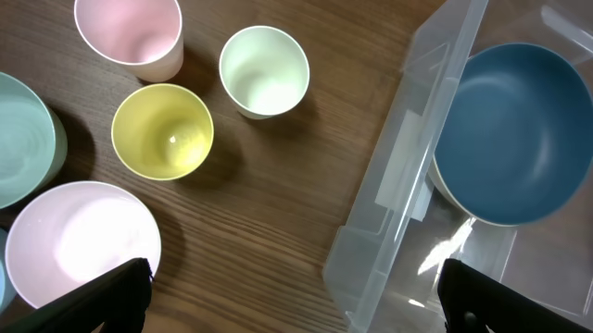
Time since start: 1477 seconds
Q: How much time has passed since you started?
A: 1477 seconds
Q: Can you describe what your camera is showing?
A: Several cups in different colours stand on a dark wooden surface, next to a clear plastic bin with a dark blue cup inside it.
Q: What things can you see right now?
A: Coloured cups, a clear plastic bin, a wooden surface, dark gripper fingers
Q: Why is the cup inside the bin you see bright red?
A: The cup inside the bin isn't red; it is dark blue.
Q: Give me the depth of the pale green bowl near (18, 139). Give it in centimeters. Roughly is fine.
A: I'd estimate 28 cm.
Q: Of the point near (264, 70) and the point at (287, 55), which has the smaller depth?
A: The point at (287, 55) is closer to the camera.
